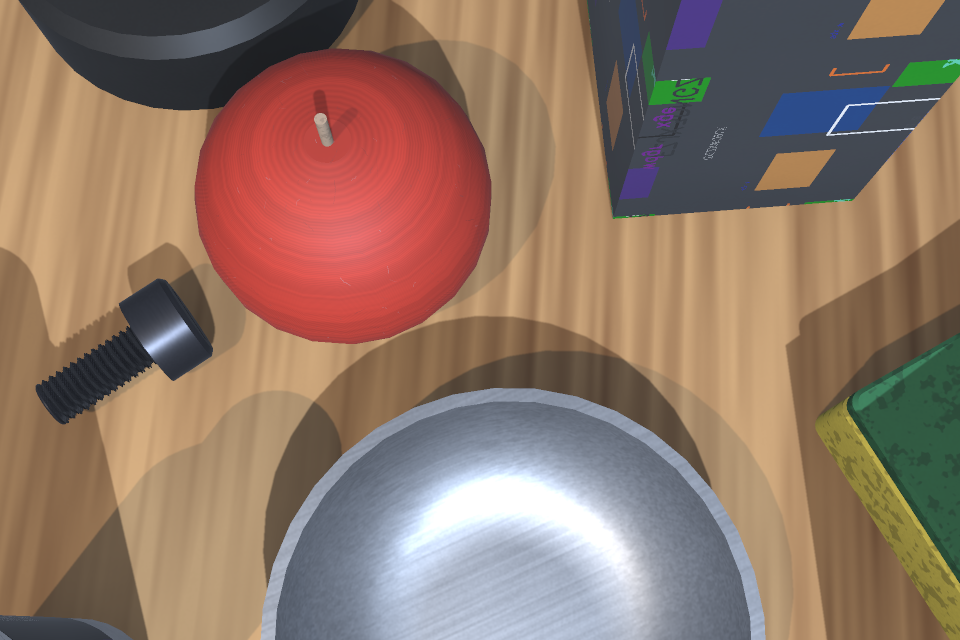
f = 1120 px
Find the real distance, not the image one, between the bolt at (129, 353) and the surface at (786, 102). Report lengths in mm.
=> 159
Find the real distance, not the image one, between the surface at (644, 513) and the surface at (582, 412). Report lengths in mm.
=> 31
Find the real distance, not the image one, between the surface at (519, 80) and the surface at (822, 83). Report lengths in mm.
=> 98
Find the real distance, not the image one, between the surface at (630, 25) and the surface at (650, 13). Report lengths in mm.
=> 24
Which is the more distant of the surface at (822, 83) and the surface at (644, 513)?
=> surface at (644, 513)
